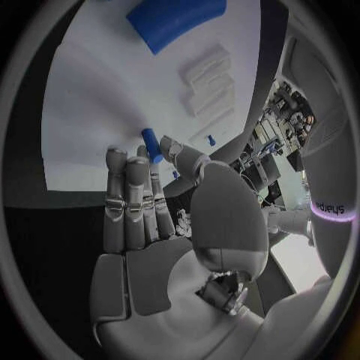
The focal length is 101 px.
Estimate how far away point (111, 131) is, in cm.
10.0
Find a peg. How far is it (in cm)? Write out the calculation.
Pixel: (150, 143)
Opposite edges: (146, 128), (158, 163)
Size in pixels = √((158 − 146)² + (163 − 128)²) = 37 px
Real size ≈ 4.1 cm
Distance from the camera = focal length × real size ÷ size in pixels = 101 × 4.1 ÷ 37 = 11.2 cm
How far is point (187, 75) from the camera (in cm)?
8.8
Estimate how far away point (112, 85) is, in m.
0.06
